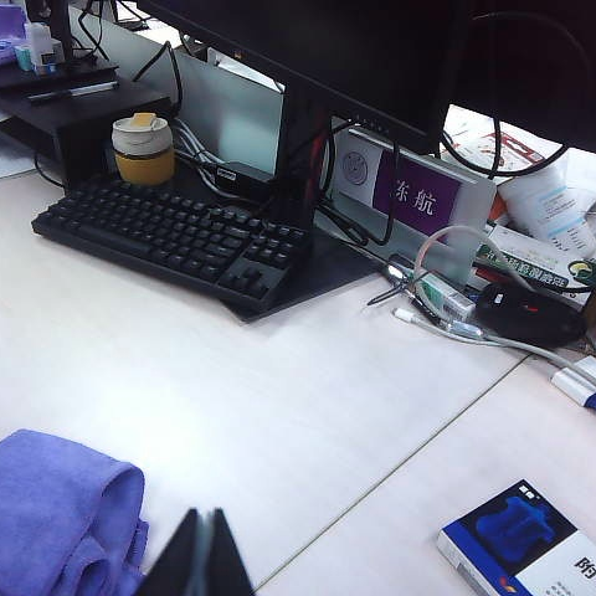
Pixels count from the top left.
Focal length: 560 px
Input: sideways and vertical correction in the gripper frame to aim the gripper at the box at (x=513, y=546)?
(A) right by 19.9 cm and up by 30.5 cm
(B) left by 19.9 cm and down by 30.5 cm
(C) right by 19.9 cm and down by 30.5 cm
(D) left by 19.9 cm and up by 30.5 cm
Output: C
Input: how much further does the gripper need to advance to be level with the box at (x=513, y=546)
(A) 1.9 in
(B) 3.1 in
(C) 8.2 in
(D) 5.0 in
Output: C
